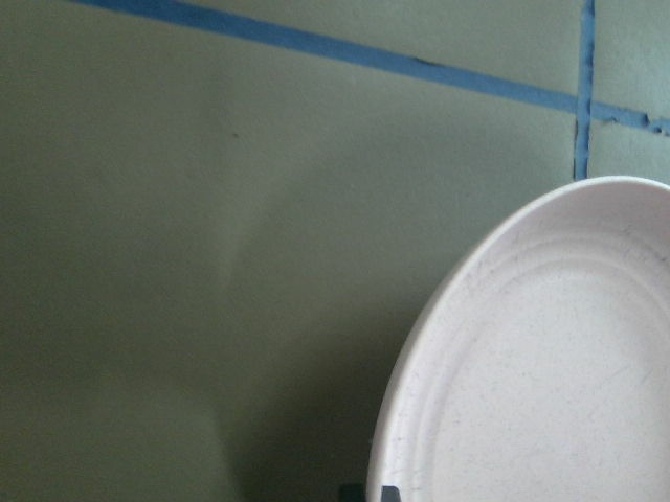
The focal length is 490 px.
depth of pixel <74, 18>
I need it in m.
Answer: 0.182 metres
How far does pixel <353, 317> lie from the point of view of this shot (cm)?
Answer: 21.8 centimetres
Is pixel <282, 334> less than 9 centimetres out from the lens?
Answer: no
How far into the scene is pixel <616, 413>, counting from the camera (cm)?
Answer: 22.3 centimetres
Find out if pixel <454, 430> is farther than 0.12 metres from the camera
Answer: yes
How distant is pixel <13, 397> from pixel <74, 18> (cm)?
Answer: 14.1 centimetres
